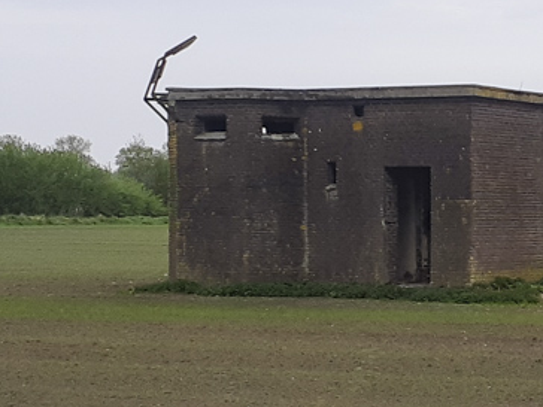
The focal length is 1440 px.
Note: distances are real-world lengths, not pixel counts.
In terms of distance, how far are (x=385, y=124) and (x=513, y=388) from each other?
49.3 ft

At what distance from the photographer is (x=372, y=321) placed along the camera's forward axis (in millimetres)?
25107

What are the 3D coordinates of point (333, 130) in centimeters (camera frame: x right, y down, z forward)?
(136, -160, 3155)

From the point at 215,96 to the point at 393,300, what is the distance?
6466mm

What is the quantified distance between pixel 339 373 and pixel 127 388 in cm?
270

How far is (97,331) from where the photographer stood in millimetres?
23791

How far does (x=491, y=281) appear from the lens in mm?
30691

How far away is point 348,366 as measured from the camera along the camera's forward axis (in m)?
18.8

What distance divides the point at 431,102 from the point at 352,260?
12.8ft

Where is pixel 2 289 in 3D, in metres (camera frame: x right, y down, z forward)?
(-6.35, 2.06, 35.26)

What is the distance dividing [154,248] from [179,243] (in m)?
32.6

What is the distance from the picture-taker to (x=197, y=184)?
32850 mm

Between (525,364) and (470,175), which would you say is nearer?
(525,364)

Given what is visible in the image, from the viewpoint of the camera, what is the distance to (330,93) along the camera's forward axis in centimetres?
3146

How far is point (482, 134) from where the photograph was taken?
1197 inches

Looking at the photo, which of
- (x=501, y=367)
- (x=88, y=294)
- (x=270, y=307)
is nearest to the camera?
(x=501, y=367)

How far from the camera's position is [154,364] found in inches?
756

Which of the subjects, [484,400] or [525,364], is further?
[525,364]

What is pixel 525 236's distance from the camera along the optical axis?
103 ft

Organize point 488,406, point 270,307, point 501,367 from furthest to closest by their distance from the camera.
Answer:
point 270,307
point 501,367
point 488,406

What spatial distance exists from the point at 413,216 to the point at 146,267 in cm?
1578

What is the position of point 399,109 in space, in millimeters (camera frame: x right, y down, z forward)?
(2738, -2024, 30857)

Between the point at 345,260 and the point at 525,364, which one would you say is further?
the point at 345,260
